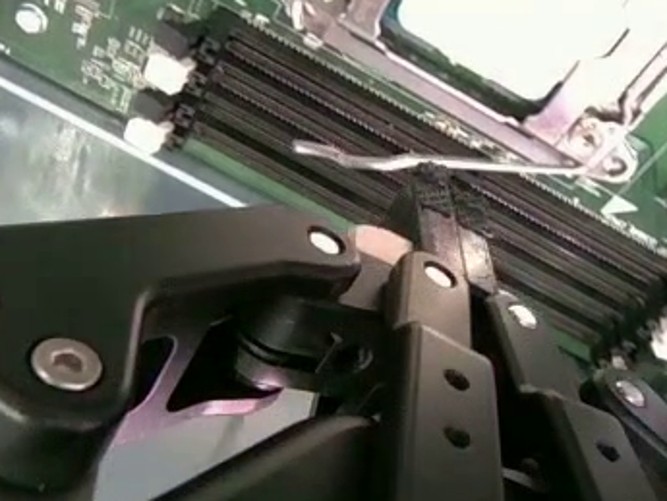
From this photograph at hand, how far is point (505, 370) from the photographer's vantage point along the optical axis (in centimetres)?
10.9

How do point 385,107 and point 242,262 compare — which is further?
point 385,107

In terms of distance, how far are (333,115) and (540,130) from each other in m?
0.052

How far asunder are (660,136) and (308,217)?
0.106m

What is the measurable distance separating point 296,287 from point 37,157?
0.393 feet

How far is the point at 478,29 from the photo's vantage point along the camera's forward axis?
6.54 inches

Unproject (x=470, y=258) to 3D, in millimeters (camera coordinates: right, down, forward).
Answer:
(24, 1, 135)

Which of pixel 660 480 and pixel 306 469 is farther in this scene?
pixel 660 480

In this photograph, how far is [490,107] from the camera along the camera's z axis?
182mm

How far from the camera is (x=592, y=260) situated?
0.207 m

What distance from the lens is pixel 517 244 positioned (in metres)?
0.210

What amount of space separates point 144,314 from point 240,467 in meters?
0.020

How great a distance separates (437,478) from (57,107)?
0.569 ft

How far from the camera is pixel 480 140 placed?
19.4 centimetres

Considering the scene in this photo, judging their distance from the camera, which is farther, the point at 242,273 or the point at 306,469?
the point at 242,273

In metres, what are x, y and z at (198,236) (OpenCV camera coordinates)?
(-0.017, -0.002, 0.100)

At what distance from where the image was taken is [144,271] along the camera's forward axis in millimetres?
89

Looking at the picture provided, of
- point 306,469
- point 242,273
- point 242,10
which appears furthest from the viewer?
point 242,10

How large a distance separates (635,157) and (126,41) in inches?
5.17

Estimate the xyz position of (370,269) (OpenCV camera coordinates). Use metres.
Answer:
(0.006, 0.003, 0.121)

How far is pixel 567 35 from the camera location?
6.41 inches

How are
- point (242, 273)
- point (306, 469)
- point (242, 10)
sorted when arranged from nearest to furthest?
point (306, 469) < point (242, 273) < point (242, 10)

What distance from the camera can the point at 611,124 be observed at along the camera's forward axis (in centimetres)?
17.6
